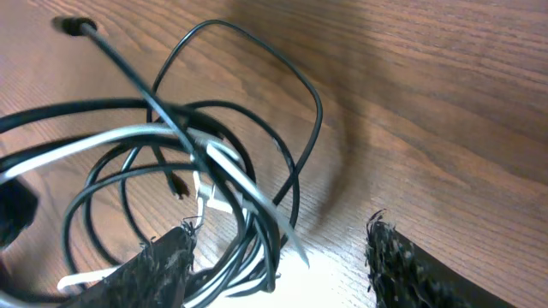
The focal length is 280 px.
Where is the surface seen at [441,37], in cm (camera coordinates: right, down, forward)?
(13.0, -8.8, 21.0)

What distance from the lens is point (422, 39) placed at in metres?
0.215

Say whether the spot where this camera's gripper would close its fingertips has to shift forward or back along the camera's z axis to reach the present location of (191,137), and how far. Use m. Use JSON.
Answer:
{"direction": "forward", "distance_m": 0.023}

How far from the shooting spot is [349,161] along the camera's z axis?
0.226 metres

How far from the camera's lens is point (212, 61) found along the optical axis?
300 millimetres

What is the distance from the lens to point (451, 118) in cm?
20.0

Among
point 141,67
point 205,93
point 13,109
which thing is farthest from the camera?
point 13,109

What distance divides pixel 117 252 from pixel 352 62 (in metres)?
0.324

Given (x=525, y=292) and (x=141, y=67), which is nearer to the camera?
(x=525, y=292)

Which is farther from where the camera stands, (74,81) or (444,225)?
(74,81)

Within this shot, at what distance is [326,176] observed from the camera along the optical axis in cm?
23.2

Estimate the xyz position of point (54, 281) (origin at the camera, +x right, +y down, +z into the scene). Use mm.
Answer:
(-284, 169, 360)

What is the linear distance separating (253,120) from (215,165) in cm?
15.1

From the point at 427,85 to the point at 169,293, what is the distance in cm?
21.7

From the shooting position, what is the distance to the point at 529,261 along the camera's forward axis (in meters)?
0.172

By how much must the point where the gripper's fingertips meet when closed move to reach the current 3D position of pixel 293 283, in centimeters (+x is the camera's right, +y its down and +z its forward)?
(1.8, 7.4, 13.6)

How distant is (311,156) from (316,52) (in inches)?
3.75

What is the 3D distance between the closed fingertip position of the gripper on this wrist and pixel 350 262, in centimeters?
14.4

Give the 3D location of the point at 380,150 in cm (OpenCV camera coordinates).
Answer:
(8.6, -0.2, 21.7)

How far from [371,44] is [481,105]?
95 millimetres

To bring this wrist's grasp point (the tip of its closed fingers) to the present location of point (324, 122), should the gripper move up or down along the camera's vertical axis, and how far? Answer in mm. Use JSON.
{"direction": "up", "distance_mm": 61}

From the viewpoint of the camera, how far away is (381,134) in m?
0.219

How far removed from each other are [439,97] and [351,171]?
0.085m

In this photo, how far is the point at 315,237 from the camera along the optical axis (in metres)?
0.229

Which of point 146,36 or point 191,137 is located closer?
point 191,137

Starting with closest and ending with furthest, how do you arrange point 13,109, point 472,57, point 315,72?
point 472,57 → point 315,72 → point 13,109

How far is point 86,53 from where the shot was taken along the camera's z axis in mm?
400
